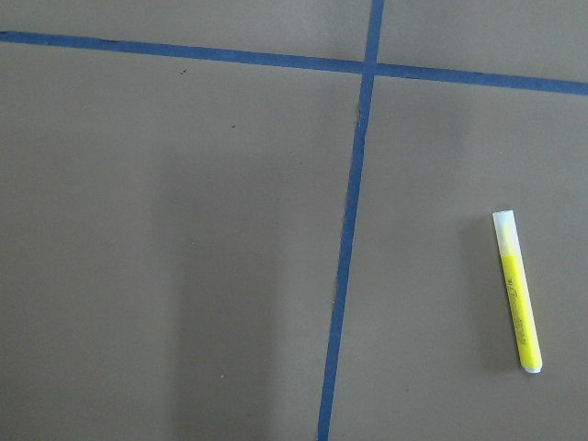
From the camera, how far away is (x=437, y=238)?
357 mm

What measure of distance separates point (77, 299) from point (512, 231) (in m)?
0.38

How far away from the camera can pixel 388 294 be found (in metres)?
0.36

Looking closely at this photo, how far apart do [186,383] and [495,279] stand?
0.28m

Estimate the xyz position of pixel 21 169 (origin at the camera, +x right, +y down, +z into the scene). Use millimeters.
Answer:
(-247, -45, 383)

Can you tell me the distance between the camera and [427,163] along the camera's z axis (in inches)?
14.02

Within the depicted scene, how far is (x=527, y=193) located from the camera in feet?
1.15

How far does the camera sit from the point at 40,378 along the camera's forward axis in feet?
1.27

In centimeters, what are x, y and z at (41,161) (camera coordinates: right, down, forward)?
(-22.8, -5.2, 38.2)

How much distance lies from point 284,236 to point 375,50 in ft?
0.57

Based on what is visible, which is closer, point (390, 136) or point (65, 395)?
point (390, 136)

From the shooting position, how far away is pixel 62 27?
0.38 m

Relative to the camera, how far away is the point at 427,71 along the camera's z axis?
35.4 cm

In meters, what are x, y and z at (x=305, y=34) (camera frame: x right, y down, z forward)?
(0.009, -0.157, 0.361)

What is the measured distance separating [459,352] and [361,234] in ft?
0.42

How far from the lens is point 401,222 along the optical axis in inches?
14.13

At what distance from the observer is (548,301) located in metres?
0.35

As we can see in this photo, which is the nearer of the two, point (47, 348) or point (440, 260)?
point (440, 260)

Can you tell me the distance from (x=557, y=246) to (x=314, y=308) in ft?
0.68

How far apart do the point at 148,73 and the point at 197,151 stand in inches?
3.18
